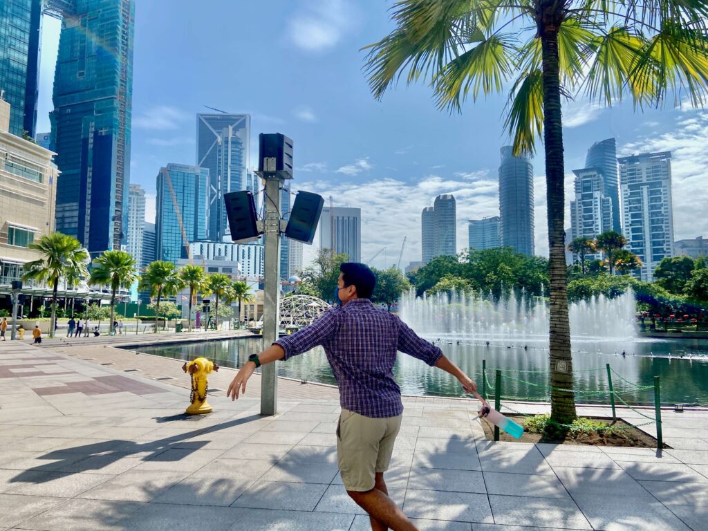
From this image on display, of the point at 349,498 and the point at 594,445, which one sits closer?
the point at 349,498

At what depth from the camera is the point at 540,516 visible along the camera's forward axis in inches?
152

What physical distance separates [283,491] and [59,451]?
10.7 ft

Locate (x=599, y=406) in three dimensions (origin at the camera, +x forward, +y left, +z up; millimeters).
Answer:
(8945, -4684, -2694)

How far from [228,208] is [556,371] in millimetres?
5857

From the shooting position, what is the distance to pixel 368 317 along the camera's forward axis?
2.90m

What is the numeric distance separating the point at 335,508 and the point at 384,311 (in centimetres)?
217

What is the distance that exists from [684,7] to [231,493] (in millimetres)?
8018

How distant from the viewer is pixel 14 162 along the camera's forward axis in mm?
48531

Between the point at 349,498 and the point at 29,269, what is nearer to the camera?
the point at 349,498

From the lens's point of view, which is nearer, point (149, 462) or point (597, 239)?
point (149, 462)

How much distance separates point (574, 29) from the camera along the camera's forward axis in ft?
28.6

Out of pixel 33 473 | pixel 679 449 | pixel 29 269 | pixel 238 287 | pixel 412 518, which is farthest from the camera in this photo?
pixel 238 287

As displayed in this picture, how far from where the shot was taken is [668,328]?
52.5 m

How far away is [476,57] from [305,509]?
8.15 metres

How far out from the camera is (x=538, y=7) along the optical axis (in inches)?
295

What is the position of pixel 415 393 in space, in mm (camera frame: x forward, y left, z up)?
(12938, -1686, -3515)

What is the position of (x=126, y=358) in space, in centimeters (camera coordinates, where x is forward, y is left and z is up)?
(2031, 983, -402)

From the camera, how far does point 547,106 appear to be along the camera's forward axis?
7688 millimetres

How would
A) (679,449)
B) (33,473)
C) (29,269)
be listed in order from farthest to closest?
(29,269) → (679,449) → (33,473)

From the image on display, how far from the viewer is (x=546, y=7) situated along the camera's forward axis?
7.34 m

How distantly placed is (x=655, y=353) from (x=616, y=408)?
19751mm

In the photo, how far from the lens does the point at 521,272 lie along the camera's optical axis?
65.1 m
